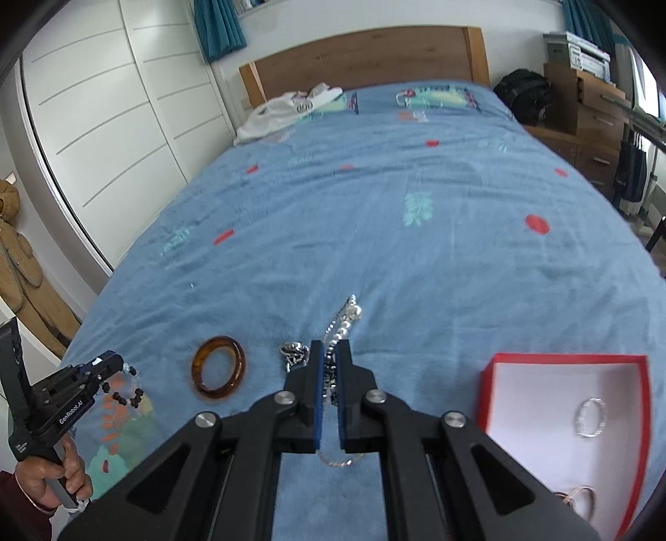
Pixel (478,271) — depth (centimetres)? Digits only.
26.3
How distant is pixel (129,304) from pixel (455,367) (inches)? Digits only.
22.3
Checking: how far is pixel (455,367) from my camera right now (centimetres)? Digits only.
19.7
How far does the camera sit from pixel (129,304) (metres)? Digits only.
0.409
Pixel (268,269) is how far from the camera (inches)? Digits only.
13.9
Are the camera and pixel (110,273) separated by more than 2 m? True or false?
false
